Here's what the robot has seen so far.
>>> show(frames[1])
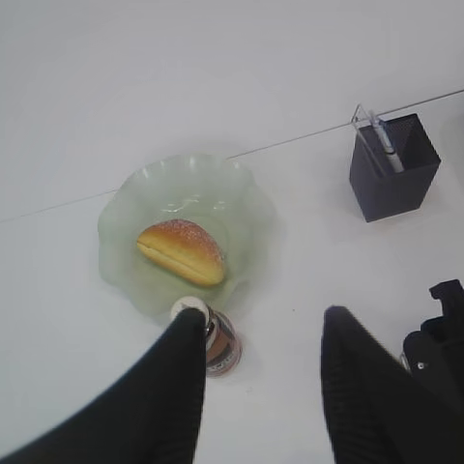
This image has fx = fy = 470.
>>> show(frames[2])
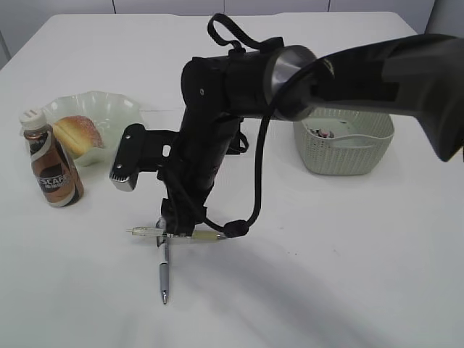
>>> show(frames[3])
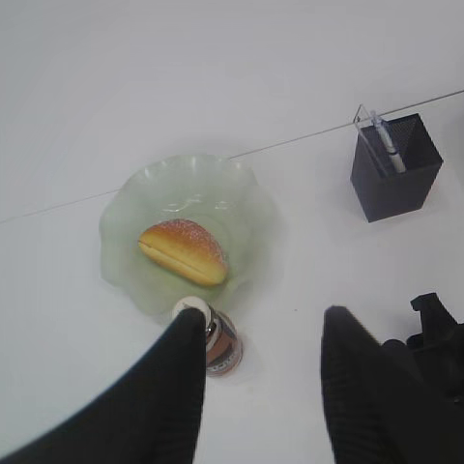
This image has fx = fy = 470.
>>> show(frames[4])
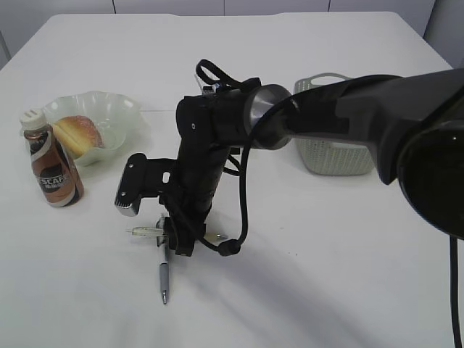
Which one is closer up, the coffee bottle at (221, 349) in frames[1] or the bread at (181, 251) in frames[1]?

The coffee bottle

